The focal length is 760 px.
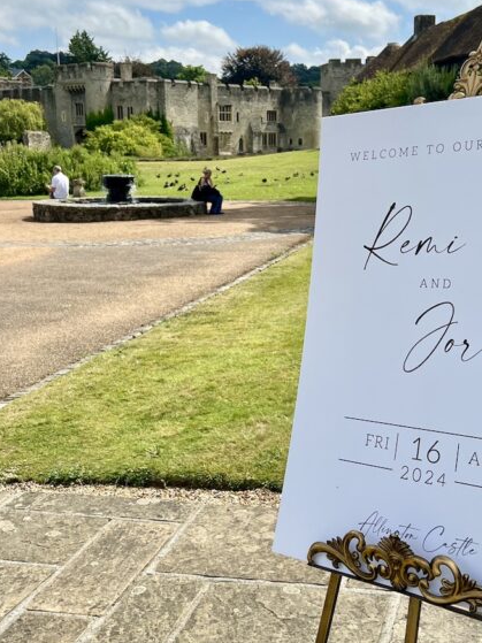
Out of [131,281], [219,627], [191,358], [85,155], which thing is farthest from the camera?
[85,155]

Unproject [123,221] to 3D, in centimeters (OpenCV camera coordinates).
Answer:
(-295, -254, 1932)

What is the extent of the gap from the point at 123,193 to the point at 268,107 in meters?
36.4

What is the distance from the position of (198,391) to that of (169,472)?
1.42 metres

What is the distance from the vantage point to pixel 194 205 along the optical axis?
2022cm

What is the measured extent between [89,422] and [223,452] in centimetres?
113

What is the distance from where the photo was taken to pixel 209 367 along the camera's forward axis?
6.44 m

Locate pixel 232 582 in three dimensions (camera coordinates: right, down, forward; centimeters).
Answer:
(-3, 112, 331)

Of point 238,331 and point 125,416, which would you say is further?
point 238,331

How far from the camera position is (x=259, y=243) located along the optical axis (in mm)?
14816

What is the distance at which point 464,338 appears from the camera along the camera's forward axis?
1686mm

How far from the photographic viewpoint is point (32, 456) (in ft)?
15.7

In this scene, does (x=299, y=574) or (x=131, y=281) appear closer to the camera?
(x=299, y=574)

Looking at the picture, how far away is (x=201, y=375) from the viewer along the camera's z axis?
6.24 m

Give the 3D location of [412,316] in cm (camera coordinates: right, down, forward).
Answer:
(41, -1, 178)

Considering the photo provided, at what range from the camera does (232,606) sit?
123 inches

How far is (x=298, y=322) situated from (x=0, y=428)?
351 cm

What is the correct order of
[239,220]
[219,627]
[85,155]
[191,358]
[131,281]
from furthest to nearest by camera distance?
[85,155]
[239,220]
[131,281]
[191,358]
[219,627]

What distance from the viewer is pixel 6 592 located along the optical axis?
3337 mm

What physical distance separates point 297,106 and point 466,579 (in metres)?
55.9

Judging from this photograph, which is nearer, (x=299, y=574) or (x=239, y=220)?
(x=299, y=574)

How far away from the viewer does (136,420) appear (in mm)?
5317

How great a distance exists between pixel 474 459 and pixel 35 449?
148 inches
